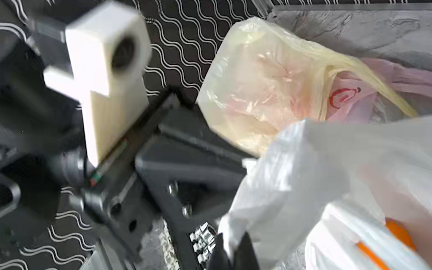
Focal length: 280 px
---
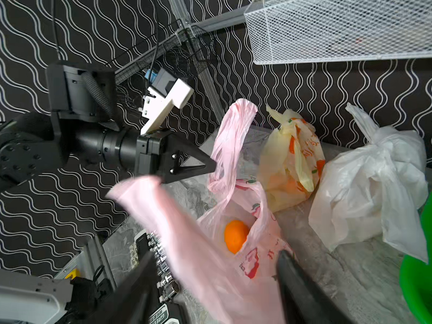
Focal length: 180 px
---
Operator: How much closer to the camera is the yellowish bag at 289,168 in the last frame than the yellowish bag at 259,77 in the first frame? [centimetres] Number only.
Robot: 12.6
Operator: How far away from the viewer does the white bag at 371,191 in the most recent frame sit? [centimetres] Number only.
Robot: 32.8
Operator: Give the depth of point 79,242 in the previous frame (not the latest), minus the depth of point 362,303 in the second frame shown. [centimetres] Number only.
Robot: 41.9
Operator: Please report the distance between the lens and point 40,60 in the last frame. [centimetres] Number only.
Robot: 47.9
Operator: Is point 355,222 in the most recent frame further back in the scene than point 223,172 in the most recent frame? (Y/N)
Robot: Y
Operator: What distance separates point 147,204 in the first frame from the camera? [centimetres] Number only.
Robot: 18.7
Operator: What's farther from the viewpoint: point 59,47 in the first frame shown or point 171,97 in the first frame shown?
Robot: point 171,97 in the first frame shown
